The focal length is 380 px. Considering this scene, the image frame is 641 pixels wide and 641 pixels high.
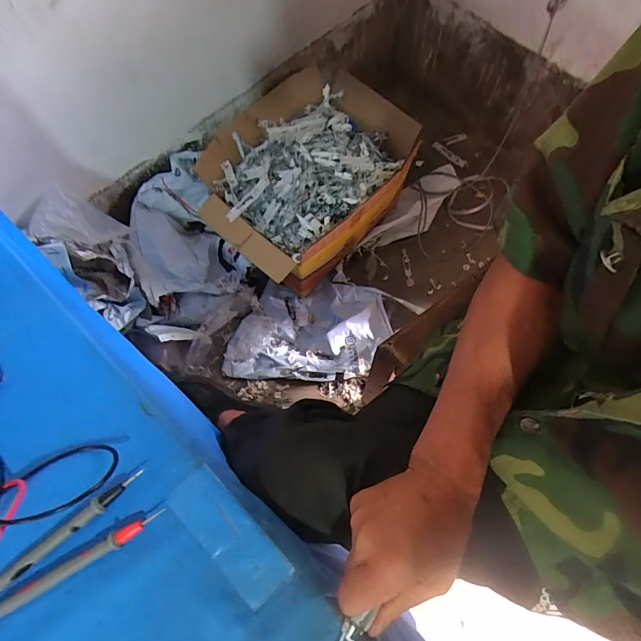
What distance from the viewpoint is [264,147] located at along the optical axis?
948 millimetres

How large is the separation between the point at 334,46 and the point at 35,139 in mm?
769

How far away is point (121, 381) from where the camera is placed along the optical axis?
35.3 centimetres

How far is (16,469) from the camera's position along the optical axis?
12.97 inches

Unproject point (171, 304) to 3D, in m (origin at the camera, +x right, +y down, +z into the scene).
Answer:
(-0.351, -0.035, 0.943)

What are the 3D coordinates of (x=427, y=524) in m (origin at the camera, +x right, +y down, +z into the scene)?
(0.078, 0.148, 0.261)

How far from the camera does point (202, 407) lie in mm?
729

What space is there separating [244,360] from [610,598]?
2.754 feet

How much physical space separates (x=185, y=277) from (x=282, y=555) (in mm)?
763

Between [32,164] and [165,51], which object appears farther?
[165,51]

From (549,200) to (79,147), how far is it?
0.85m

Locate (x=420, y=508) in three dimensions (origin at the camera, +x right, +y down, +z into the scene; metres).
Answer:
(0.076, 0.142, 0.272)

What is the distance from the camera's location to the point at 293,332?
3.381 ft

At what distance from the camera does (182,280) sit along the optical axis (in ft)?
3.07

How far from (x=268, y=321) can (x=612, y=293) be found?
0.87 m

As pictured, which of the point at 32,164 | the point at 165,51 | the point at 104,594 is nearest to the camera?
the point at 104,594

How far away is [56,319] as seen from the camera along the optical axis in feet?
1.26

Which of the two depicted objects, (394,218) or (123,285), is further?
(394,218)

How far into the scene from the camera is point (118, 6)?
772 mm

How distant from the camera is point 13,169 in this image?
73.3 cm

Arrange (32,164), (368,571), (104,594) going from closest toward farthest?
(368,571) → (104,594) → (32,164)

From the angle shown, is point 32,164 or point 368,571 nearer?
point 368,571

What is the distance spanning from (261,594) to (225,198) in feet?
2.74
